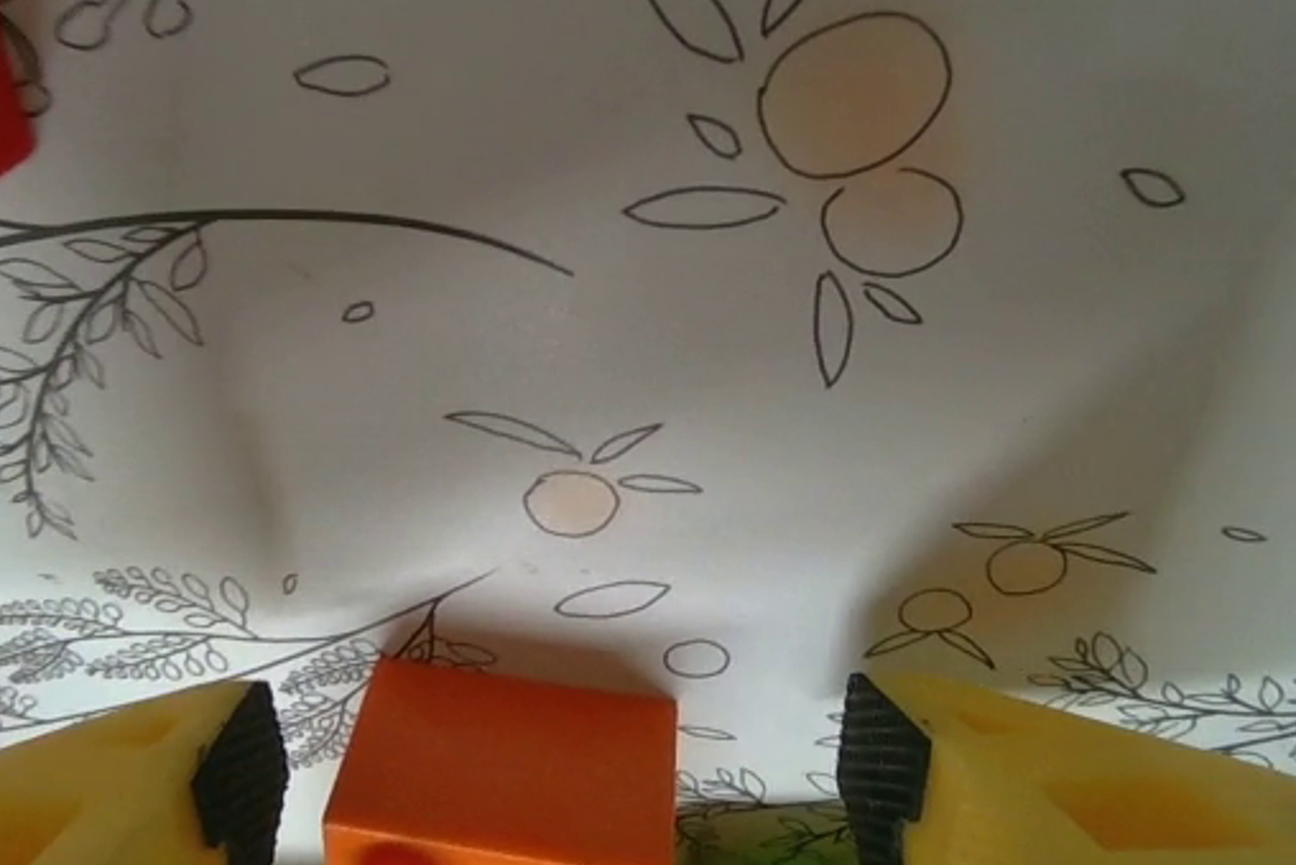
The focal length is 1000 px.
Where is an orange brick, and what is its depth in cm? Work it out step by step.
Location: (501, 807)
Opposite edges: (327, 807), (672, 807)
Span in the image = 672 - 327 = 345 px
Physical span: about 3.2 cm
Depth = focal length * physical span / span in the image = 1000 * 3.2 / 345 = 9.3 cm
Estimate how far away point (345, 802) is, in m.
0.09
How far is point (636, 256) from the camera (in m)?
0.08
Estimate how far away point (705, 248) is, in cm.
7.5
